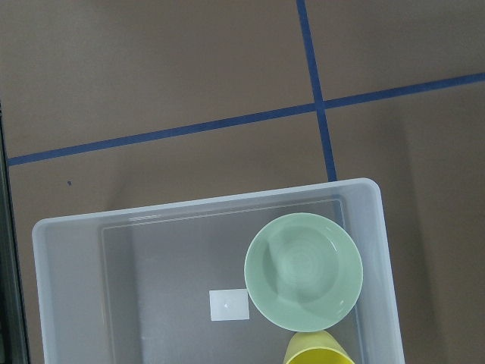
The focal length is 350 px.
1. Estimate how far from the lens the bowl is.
Depth: 0.401m.
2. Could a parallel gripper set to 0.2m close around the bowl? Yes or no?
Yes
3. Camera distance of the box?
It's 0.423m away.
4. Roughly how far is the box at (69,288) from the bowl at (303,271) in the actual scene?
I'd say 0.280m.
